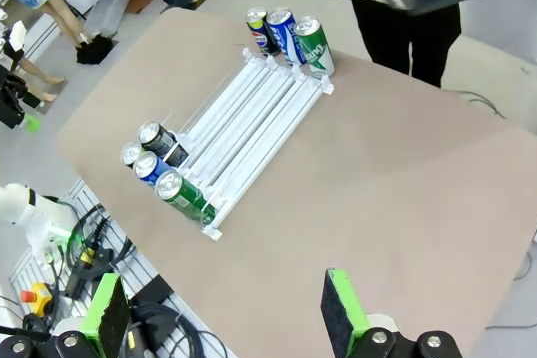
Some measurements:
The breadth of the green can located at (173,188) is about 0.048 m.
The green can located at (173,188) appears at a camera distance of 0.574 m.
